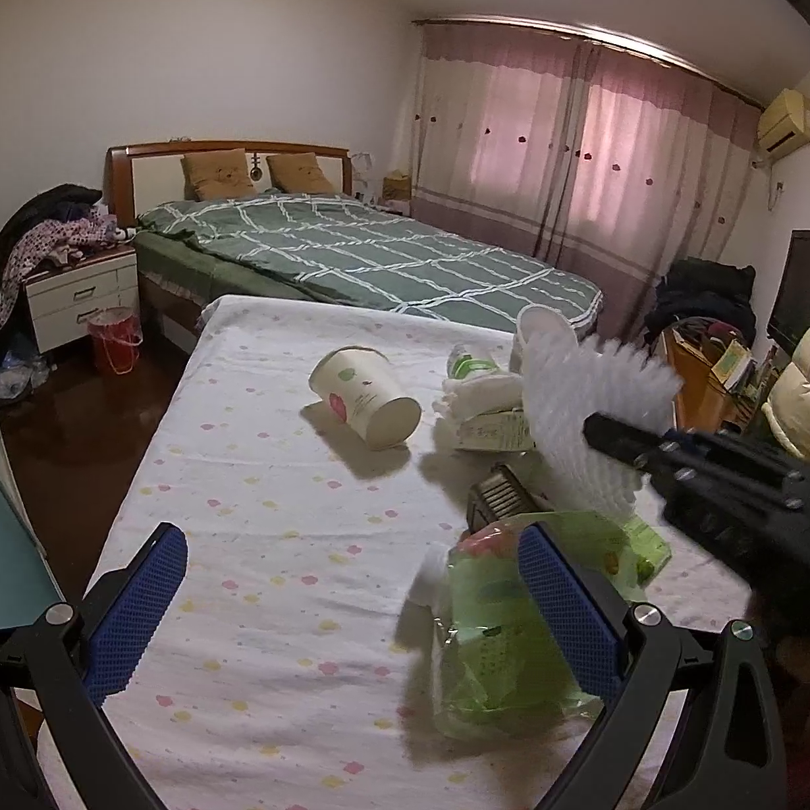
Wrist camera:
If depth is the z coordinate along the optical axis, pointing away from the lens, is the depth of the bedcover at (274, 707) lower than that of the paper cup at (355, 380)?
yes
If this photo were printed as a transparency, would the bedcover at (274, 707) appear on the right or left when viewed face-down?
right
If the paper cup at (355, 380) were perfectly sharp in this shot, would any blur on the bedcover at (274, 707) come from it being in front of the focus or behind the focus?
in front of the focus
If I push the bedcover at (274, 707) from its right side, will it move toward the centre or away from the centre of the photo?
away from the centre
